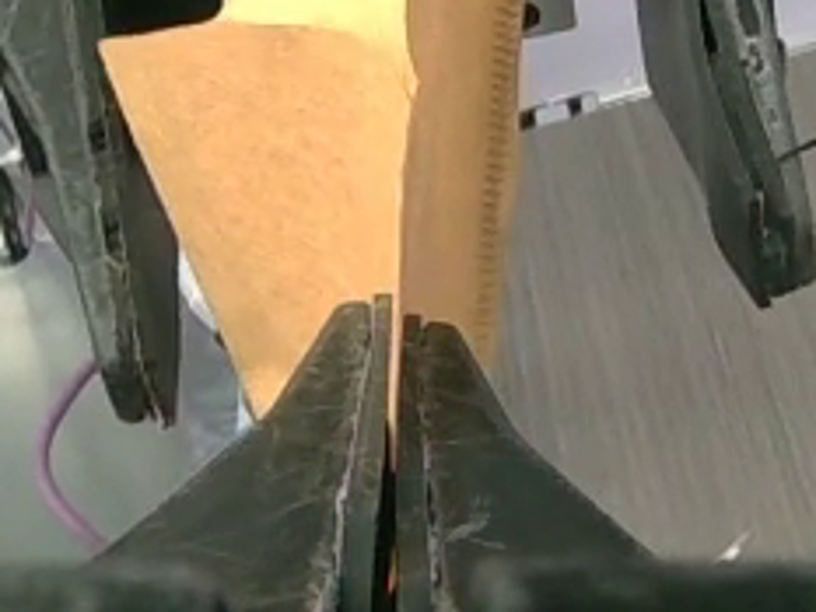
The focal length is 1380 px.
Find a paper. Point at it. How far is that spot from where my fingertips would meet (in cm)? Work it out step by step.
Where the fingertips would meet: pixel (393, 342), depth ~ 14.9 cm
Paper: pixel (323, 127), depth ~ 15.2 cm
Forward = object depth - fingertip depth = 15.2 - 14.9 = 0.3 cm
Right of the fingertips ~ -0.8 cm
Down from the fingertips ~ -2.3 cm
Straight-line distance = sqrt(forward**2 + right**2 + down**2) = sqrt(0.3**2 + (-0.8)**2 + (-2.3)**2) = 2.5 cm
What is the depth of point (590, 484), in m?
0.622
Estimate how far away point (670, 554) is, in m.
0.579
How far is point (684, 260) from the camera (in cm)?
70.6
